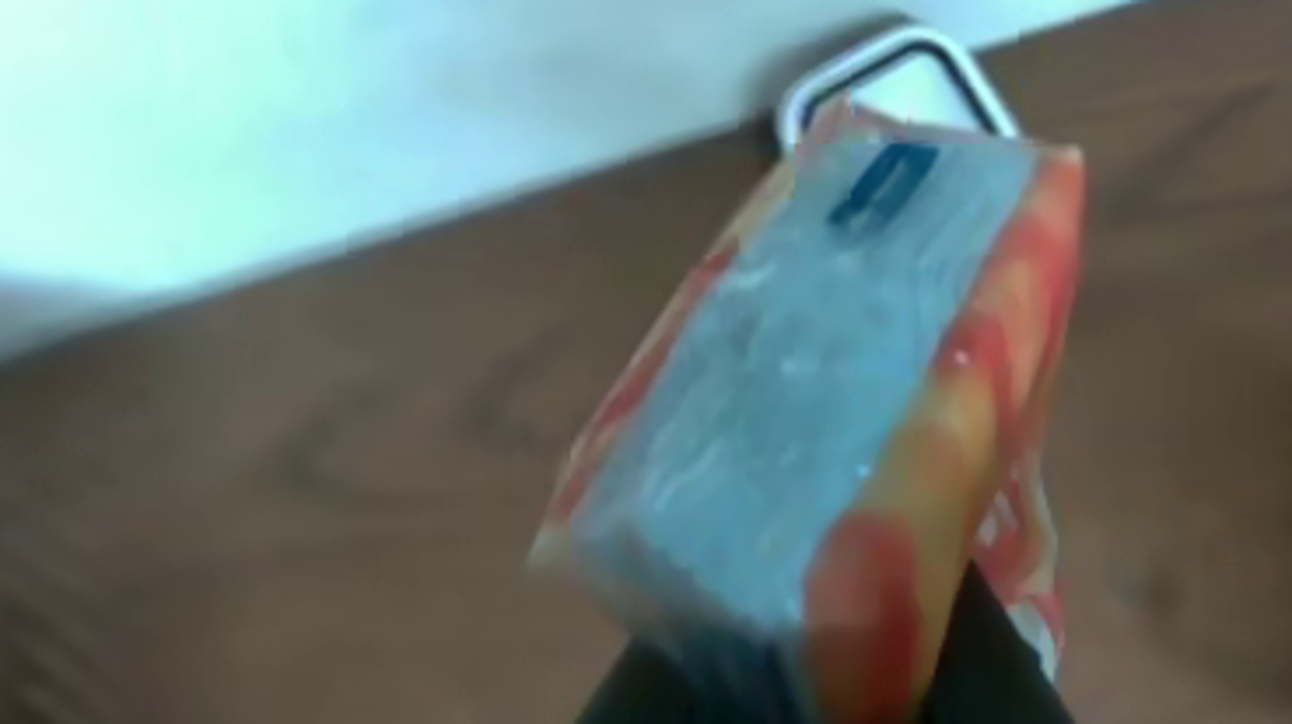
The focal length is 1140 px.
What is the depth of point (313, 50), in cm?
42.9
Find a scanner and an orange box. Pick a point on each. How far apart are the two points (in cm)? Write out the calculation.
Scanner: at (898, 78), depth ≈ 47.0 cm
Orange box: at (831, 407), depth ≈ 7.7 cm
Difference in the image plane ≈ 7.8 cm
Depth difference = 47.0 - 7.7 = 39.3 cm
Straight-line distance = √(difference in the image plane² + depth difference²) = √(7.8² + 39.3²) = 40.1 cm
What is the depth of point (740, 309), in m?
0.086
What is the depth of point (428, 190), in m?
0.528
